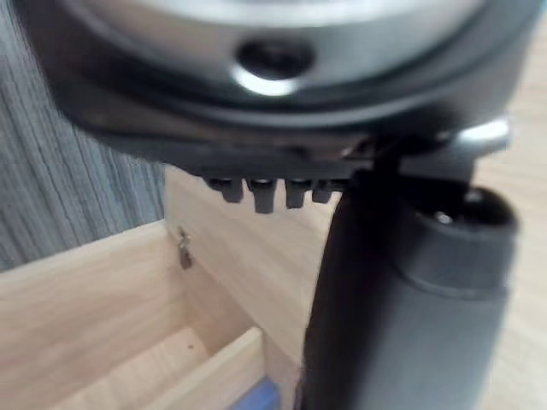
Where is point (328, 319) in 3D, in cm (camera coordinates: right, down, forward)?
(1.1, 2.4, 6.2)

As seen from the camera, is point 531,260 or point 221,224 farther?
point 221,224

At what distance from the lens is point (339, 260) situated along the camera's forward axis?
0.06m

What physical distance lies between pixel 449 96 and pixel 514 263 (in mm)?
167

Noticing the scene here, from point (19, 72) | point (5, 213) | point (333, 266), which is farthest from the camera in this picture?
point (5, 213)

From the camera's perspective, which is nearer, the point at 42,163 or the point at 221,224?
the point at 221,224

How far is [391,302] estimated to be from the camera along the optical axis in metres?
0.05

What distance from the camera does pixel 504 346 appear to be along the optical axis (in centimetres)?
16.8

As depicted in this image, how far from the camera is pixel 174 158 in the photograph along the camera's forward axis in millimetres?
60

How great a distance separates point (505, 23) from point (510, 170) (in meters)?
0.15

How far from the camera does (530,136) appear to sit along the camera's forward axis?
0.461 ft

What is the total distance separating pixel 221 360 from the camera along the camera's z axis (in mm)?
371

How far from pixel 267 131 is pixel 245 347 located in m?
0.40

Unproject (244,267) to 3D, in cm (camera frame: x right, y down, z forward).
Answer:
(-6.3, 7.5, 40.5)

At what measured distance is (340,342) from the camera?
5.8 centimetres

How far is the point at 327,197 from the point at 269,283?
0.27 meters

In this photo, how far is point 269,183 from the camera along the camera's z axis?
10.4 centimetres

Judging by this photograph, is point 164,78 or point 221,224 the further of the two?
point 221,224

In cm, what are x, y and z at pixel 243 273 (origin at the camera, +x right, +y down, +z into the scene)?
(-6.7, 8.6, 41.1)

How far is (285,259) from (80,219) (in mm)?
521

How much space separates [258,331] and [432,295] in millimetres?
400

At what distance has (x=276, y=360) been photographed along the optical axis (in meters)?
0.40

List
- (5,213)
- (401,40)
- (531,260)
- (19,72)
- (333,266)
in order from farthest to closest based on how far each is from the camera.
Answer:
(5,213) > (19,72) > (531,260) > (333,266) > (401,40)
